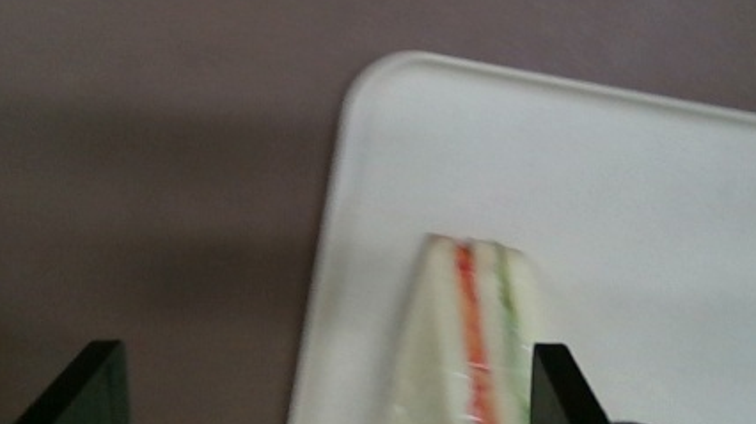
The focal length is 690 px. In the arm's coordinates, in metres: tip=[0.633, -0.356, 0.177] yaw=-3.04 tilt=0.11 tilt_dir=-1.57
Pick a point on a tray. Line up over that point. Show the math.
Tray: at (703, 282)
Going straight down, the gripper lands at: (356, 218)
Error right in the image: about 0.173 m
Error up in the image: about -0.036 m
Image right, in the arm's axes = (cos(yaw), sin(yaw)) = (cos(-3.04), sin(-3.04)) = (-0.995, -0.101)
Image up, in the arm's axes = (-sin(yaw), cos(yaw)) = (0.101, -0.995)
Move = error right * image right + error up * image up = 0.173 * (-0.995, -0.101) + (-0.036) * (0.101, -0.995) = (-0.176, 0.018) m
New position = tip + move = (0.633, -0.356) + (-0.176, 0.018) = (0.457, -0.338) m
Distance to move = sqrt((-0.176)^2 + 0.018^2) = 0.177 m
Lined up before moving (within 0.02 m)? 0.177 >= 0.02, so no
